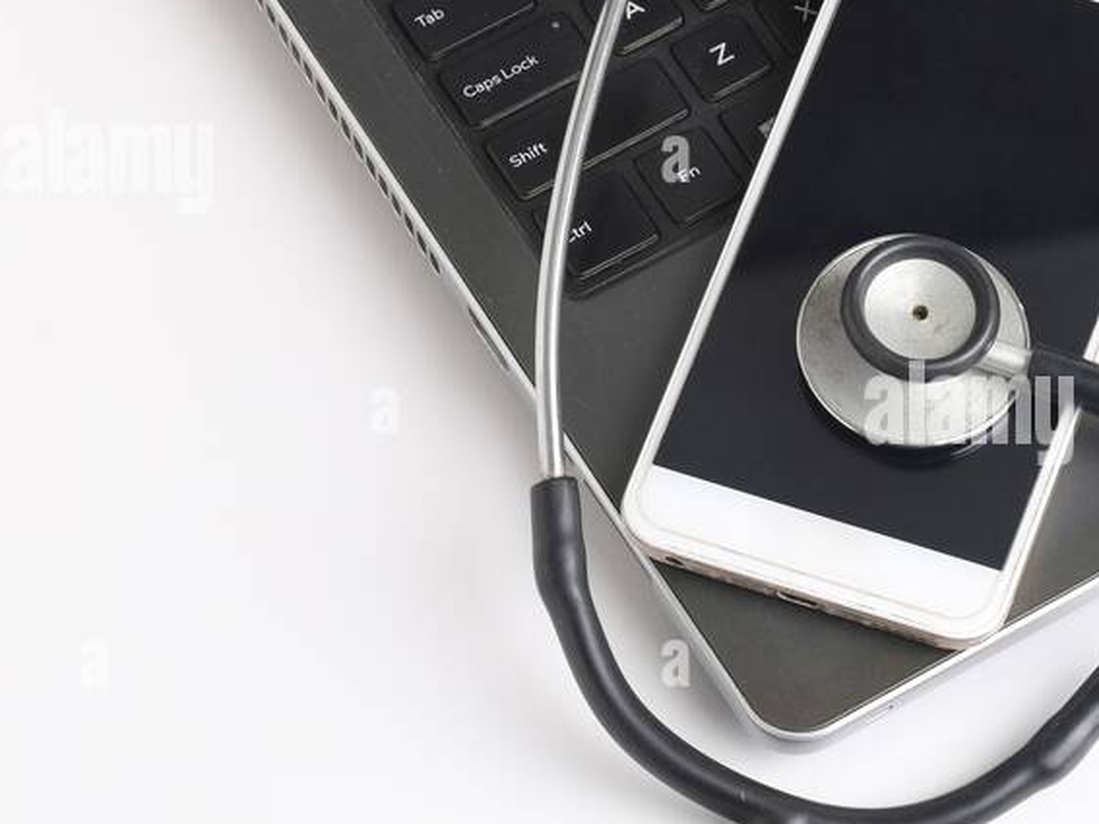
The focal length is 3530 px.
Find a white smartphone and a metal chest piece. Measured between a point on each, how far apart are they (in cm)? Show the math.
White smartphone: pixel (977, 161), depth ≈ 69.5 cm
Metal chest piece: pixel (911, 342), depth ≈ 66.6 cm
Gap across the image ≈ 3.9 cm
Depth gap = 69.5 − 66.6 = 2.9 cm
Straight-line distance = √(gap across the image² + depth gap²) = √(3.9² + 2.9²) = 4.9 cm
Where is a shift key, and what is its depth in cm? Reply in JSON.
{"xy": [613, 125], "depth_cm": 70.0}
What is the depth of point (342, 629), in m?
0.694
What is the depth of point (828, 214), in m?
0.689
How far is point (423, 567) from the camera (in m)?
0.699
